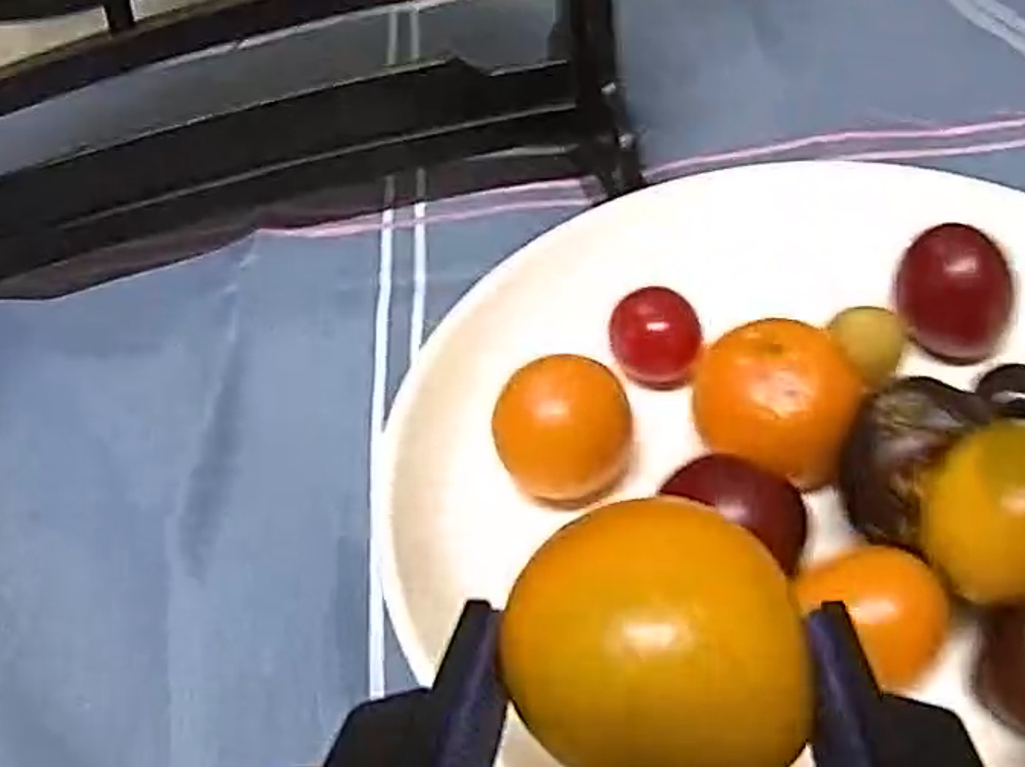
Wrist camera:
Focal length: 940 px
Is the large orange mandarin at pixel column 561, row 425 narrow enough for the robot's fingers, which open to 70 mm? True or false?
true
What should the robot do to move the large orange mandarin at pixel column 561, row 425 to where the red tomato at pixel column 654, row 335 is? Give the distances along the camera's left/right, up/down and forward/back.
right 23 mm, then up 24 mm, then forward 40 mm
